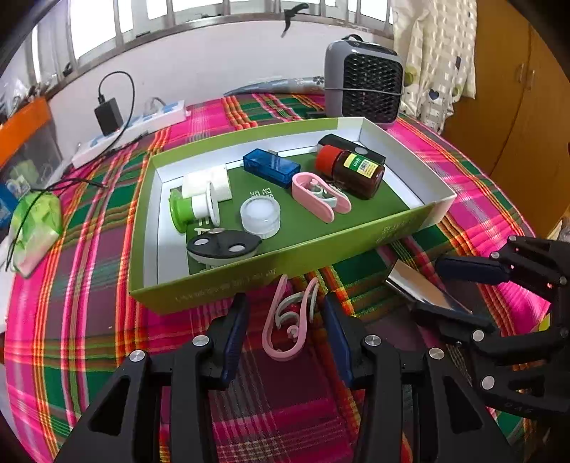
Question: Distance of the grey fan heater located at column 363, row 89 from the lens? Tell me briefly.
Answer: Maybe 21.3cm.

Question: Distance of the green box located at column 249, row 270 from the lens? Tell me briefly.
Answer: Maybe 11.0cm.

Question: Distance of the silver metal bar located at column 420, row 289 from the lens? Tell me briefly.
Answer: Maybe 11.6cm.

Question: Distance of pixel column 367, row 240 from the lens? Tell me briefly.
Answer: Maybe 13.2cm.

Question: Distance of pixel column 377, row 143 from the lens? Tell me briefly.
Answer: Maybe 21.2cm.

